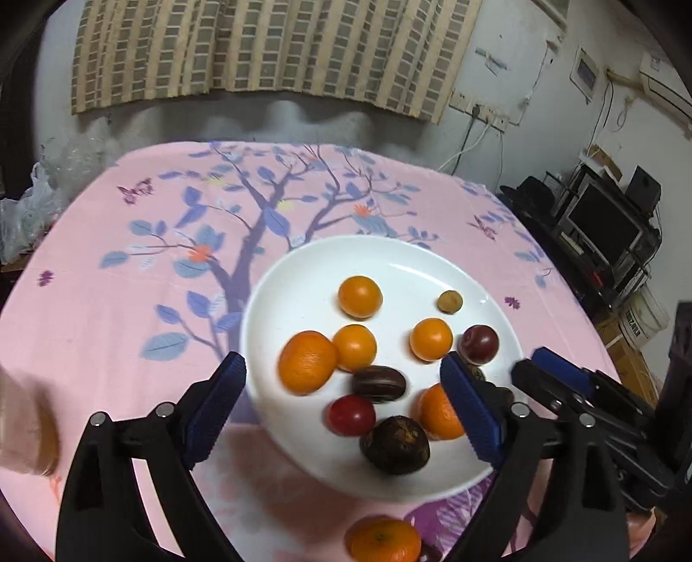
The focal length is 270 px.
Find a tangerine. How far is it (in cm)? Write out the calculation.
Location: (306, 365)
Edges: (284, 346), (328, 379)
Apparent size = sqrt((328 - 284)^2 + (379 - 346)^2) = 55 px
Actual size ≈ 3.5 cm
Distance = focal length * actual size / apparent size = 270 * 3.5 / 55 = 17.2 cm
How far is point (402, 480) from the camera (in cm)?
13.9
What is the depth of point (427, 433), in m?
0.17
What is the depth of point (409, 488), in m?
0.13
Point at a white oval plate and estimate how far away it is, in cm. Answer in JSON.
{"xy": [294, 297], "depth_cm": 23.2}
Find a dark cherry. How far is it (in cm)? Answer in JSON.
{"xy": [479, 344], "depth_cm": 21.0}
